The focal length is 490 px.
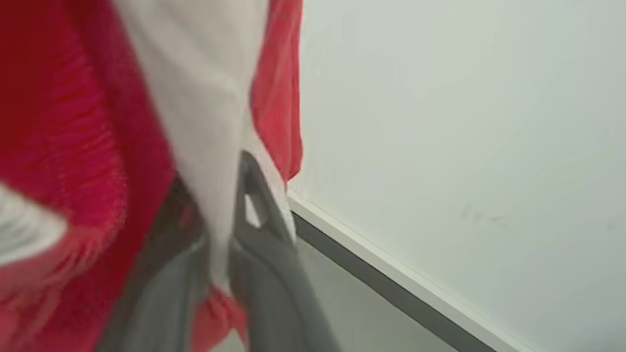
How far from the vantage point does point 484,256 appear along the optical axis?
625 millimetres

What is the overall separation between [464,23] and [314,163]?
0.28 m

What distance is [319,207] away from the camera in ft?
2.42

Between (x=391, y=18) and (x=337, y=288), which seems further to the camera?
(x=337, y=288)

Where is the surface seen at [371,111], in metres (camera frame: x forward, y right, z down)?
(0.628, 0.073, -0.082)

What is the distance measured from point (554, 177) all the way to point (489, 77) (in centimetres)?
12.6

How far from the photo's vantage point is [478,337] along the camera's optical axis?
0.66m

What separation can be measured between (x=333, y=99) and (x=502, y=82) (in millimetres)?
207

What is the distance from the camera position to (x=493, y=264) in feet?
2.04

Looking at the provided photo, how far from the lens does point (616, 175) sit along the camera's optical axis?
0.51 meters

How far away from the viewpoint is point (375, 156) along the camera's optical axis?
0.65m

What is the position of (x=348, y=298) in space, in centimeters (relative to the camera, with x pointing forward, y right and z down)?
(71.3, 4.9, 17.5)

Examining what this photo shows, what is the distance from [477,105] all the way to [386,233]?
221 mm

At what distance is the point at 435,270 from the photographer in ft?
2.20

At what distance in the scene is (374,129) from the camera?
637mm

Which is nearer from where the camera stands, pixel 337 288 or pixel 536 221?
pixel 536 221

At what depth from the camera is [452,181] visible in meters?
0.61

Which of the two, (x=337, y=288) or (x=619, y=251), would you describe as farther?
(x=337, y=288)

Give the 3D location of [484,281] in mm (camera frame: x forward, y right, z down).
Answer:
(639, 210, 130)

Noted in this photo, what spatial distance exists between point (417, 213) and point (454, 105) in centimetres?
15.4

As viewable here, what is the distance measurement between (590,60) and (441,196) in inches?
8.65
